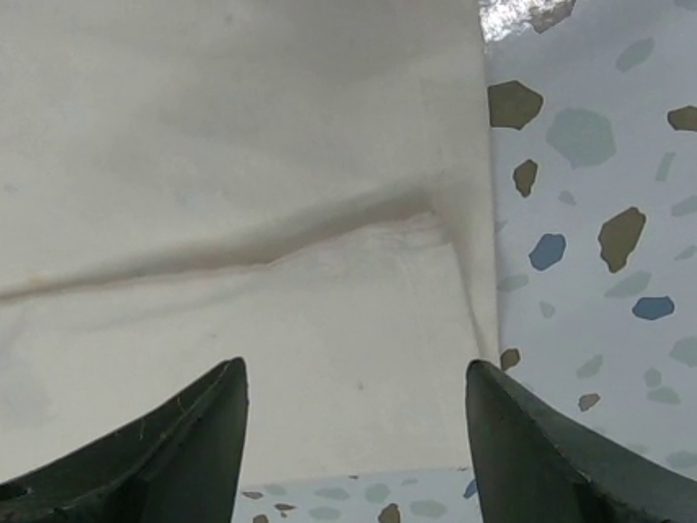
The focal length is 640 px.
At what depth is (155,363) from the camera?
26.7 cm

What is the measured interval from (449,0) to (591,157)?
0.07 m

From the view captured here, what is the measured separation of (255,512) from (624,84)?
0.26 meters

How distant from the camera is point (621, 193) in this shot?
0.712 feet

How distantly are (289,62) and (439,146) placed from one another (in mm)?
54

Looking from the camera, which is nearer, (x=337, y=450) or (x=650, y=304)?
(x=650, y=304)

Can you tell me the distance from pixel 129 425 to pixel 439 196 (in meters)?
0.14

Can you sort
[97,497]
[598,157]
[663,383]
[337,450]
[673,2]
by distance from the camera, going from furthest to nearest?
[337,450], [663,383], [598,157], [673,2], [97,497]

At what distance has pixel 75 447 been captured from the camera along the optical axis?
0.30m

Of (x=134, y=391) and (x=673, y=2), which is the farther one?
(x=134, y=391)

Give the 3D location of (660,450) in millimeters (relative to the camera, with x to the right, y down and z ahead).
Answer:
(144, 87, 288)

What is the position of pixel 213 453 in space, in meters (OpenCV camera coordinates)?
(-0.024, 0.034, 0.114)

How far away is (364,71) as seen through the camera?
0.20m

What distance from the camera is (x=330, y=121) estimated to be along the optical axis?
0.21 m

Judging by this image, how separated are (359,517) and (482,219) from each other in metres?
0.18

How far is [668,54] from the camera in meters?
0.19

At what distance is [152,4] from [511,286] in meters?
0.15

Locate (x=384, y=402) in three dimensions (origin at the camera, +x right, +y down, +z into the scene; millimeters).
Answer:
(16, 62, 277)

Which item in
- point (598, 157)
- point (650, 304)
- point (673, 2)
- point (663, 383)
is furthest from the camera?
point (663, 383)

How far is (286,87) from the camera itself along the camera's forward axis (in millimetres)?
202

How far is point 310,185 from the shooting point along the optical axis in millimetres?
220

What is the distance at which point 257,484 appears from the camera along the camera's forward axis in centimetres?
31.2

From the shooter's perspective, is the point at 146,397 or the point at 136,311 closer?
the point at 136,311
